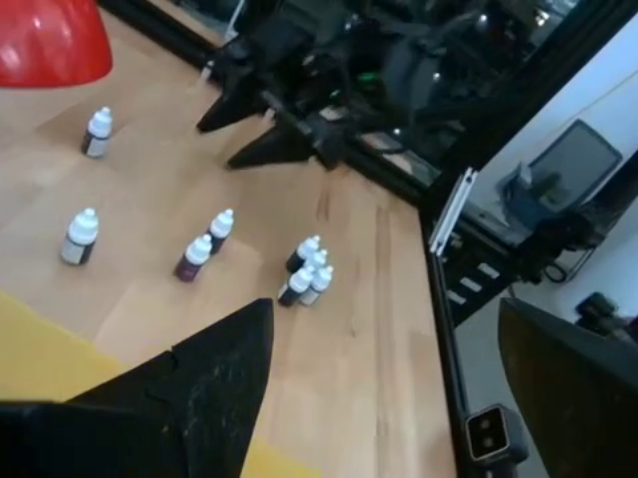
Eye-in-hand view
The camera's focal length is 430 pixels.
Q: Can you tell me how I should move the hand, sideways, vertically and forward or back, to get to the red desk lamp?
(1) left by 13.7 centimeters / down by 7.2 centimeters / forward by 9.1 centimeters
(2) right by 13.7 centimeters / down by 7.2 centimeters / forward by 9.1 centimeters
(3) left by 13.7 centimeters / up by 7.2 centimeters / forward by 9.1 centimeters
(4) right by 13.7 centimeters / up by 7.2 centimeters / forward by 9.1 centimeters
A: 3
Q: Is the small bottle located at x=194, y=258 positioned to the left or right of the gripper in this frame?
(1) left
(2) right
A: 1
Q: How far is the white-capped bottle located at x=322, y=279 in front of your fingers, counting only the direction they point?
(1) 27.4 centimeters
(2) 15.2 centimeters
A: 1
Q: Does the TCP fall short of the small bottle located at x=194, y=258 after 29 centimeters along its heading?
(1) Yes
(2) No
A: 2
Q: What direction, left or right, puts the gripper in line with the white-capped bottle located at x=322, y=279?
(1) right
(2) left
A: 2
